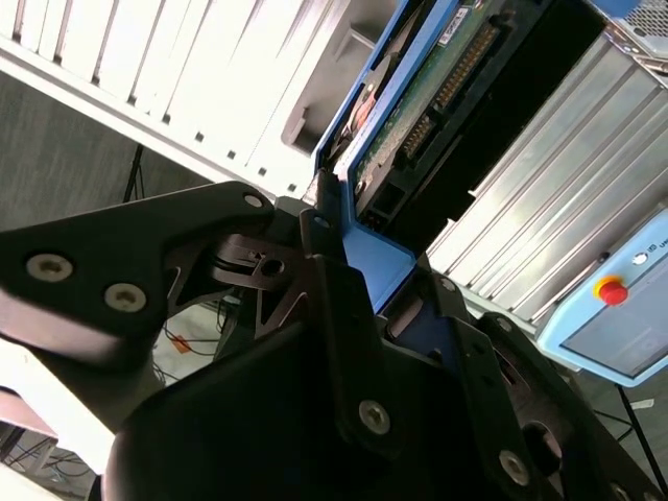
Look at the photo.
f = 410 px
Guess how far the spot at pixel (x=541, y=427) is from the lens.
10.1 cm
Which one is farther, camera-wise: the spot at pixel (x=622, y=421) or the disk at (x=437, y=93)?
the spot at pixel (x=622, y=421)
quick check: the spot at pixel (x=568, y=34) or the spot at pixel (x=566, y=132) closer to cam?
the spot at pixel (x=568, y=34)
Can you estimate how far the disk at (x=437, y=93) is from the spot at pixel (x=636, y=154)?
48.2 cm
